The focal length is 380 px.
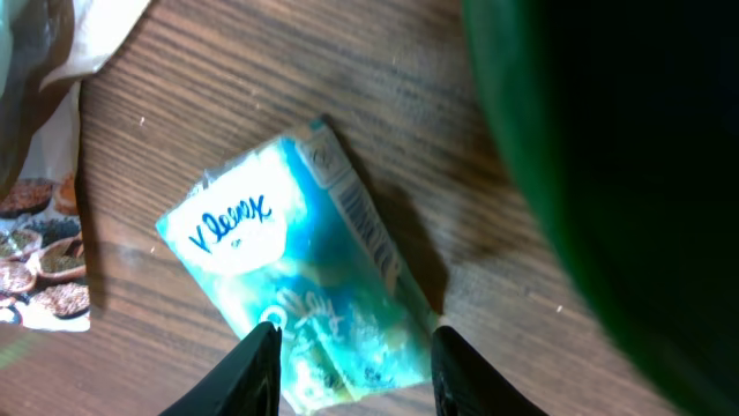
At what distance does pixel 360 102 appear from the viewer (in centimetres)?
10.1

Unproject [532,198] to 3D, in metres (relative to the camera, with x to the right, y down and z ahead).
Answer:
(0.044, -0.002, 0.099)

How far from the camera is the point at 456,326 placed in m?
0.121

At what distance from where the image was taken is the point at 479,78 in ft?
0.301

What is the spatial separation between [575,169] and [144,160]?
0.134 m

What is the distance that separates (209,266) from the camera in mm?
103

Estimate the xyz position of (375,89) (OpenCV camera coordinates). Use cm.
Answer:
(0.3, -3.1, 9.9)

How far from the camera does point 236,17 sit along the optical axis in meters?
0.101

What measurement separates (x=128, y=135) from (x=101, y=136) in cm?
1.2

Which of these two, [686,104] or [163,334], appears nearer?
[686,104]

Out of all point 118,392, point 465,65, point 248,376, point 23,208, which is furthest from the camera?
point 118,392

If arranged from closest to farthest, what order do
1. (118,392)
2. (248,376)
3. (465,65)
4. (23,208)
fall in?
(248,376), (465,65), (23,208), (118,392)

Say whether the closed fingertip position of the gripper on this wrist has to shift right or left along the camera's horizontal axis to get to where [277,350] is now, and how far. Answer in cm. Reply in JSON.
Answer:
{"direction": "left", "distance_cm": 2.2}

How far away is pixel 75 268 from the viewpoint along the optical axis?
14.2cm

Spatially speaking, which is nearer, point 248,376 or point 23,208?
point 248,376

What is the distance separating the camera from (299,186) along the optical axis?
90 mm

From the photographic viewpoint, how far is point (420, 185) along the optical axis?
0.106m

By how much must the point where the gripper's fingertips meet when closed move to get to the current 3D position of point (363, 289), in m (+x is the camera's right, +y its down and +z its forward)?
(-0.001, -0.013, 0.005)

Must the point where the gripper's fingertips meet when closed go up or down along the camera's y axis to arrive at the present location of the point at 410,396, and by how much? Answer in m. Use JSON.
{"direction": "down", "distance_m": 0.036}

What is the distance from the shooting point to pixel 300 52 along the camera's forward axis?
10.0 cm

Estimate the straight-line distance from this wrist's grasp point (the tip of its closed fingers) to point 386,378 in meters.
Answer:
0.019

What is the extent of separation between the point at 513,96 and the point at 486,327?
7.1cm

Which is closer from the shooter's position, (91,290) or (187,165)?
(187,165)

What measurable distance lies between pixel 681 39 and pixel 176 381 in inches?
8.53

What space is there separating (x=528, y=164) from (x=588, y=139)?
1.5 centimetres

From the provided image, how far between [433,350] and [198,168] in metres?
0.093

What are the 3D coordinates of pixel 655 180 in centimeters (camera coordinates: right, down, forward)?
(7.0, -0.6, 9.0)
